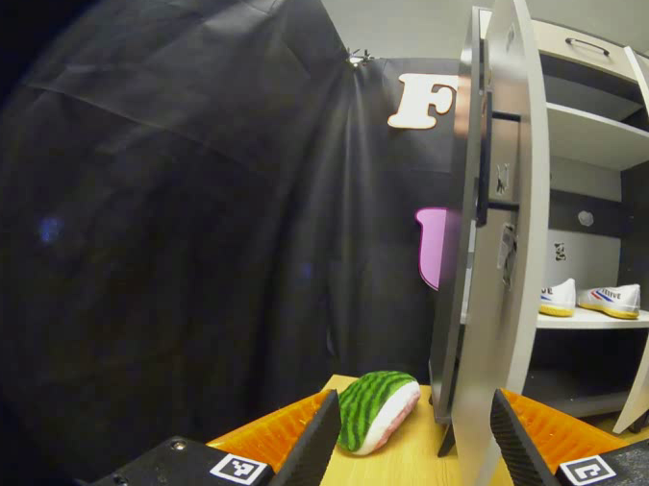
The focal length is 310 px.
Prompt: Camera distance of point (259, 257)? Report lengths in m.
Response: 0.713

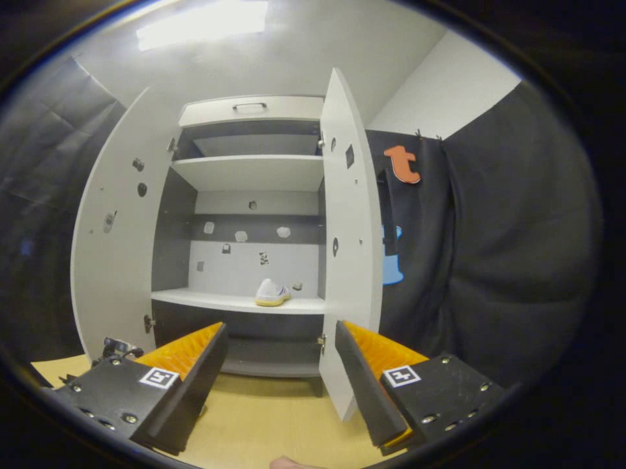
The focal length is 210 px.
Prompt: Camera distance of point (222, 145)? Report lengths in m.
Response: 0.715

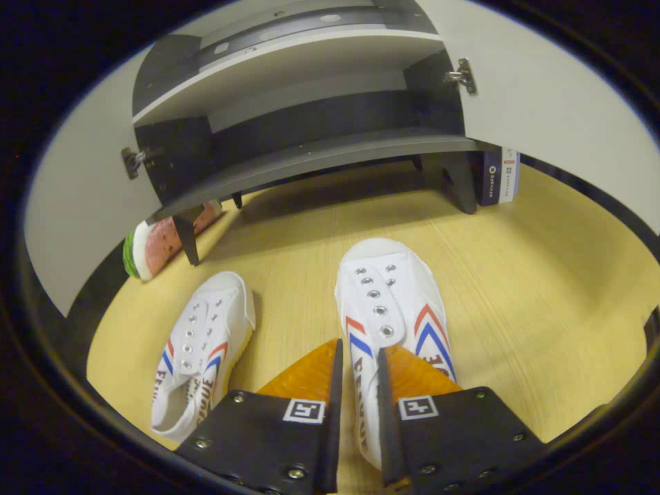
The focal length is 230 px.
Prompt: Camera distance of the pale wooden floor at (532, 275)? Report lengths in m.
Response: 0.161

